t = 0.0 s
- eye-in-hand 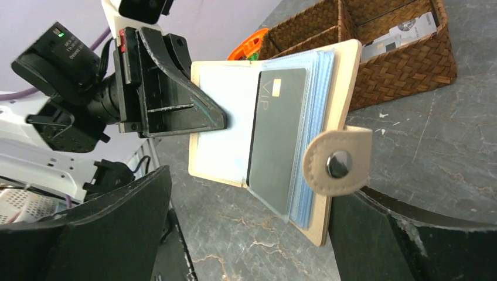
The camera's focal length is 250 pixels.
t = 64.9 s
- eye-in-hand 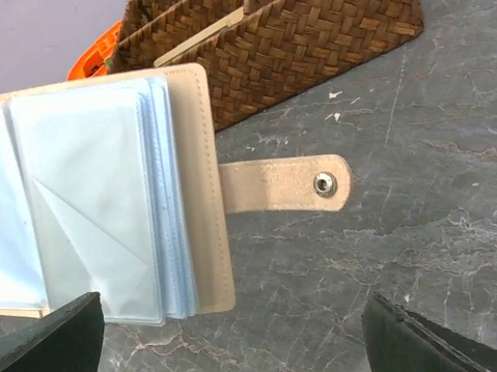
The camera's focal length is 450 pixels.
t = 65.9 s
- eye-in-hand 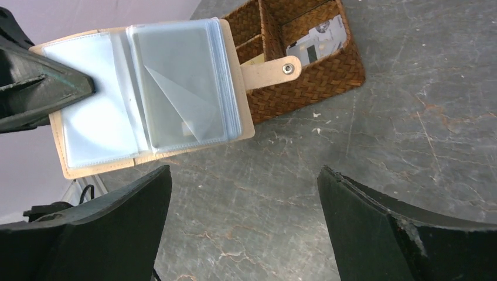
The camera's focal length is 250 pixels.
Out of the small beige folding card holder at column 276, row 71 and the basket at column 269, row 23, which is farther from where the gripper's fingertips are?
the basket

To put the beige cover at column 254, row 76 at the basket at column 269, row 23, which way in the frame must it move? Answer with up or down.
up

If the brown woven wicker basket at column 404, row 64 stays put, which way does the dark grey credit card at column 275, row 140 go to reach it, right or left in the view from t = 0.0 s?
right

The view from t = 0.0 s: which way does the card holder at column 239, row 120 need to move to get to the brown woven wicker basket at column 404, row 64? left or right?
right

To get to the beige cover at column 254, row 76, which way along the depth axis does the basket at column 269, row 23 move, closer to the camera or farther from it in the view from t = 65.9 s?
closer

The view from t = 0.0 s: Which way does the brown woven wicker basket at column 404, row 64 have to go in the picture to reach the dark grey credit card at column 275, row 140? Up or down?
down

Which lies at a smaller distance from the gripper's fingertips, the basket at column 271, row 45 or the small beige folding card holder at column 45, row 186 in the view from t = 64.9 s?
the small beige folding card holder

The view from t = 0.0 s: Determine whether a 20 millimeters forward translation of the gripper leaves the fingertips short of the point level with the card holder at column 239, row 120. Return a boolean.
true

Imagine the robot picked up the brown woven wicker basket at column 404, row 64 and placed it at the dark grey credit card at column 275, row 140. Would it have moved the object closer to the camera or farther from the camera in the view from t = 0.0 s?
closer

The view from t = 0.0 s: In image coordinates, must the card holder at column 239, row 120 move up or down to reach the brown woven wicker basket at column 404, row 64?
up

